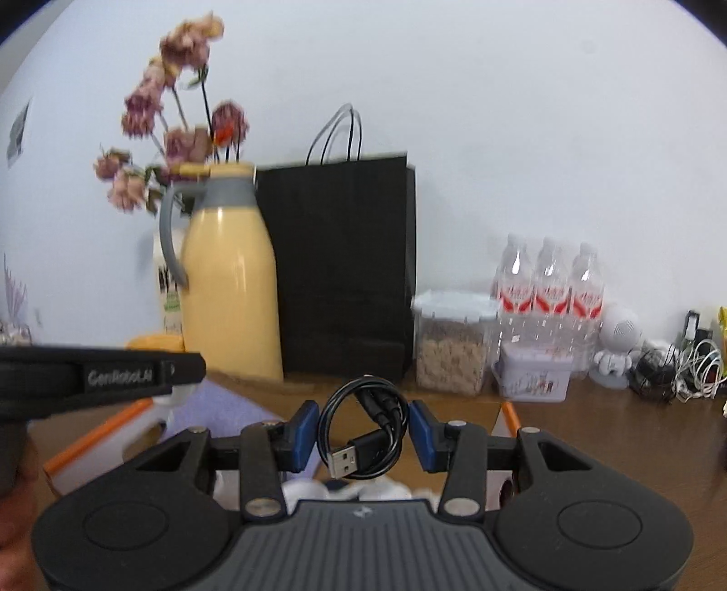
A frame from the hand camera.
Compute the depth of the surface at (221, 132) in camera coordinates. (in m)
About 0.352 meters
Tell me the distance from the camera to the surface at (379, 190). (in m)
About 0.435 meters
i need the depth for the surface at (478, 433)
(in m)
About 0.089 meters
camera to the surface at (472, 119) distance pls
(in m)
About 0.469 meters
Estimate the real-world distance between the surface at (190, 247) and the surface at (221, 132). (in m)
About 0.155 meters
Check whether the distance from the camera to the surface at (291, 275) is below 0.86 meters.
Yes
